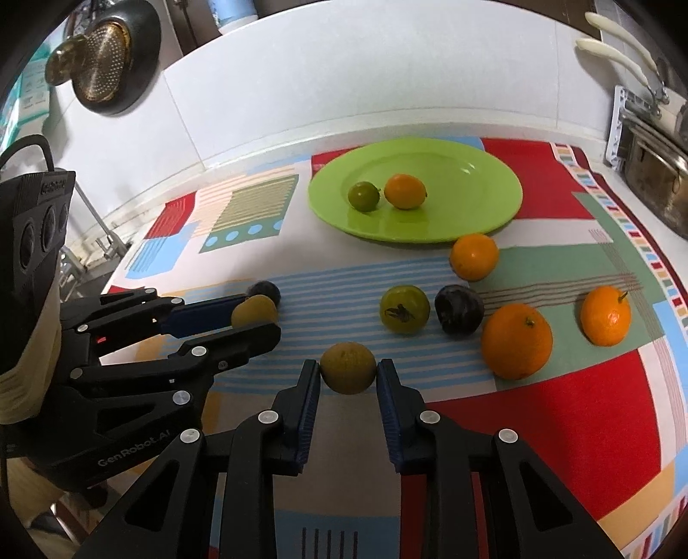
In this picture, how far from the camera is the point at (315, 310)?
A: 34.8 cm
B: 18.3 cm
B

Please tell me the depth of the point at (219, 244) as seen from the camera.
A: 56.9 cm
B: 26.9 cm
B

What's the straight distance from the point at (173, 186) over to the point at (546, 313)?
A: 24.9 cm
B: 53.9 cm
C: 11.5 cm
B

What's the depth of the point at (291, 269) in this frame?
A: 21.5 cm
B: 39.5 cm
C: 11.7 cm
A

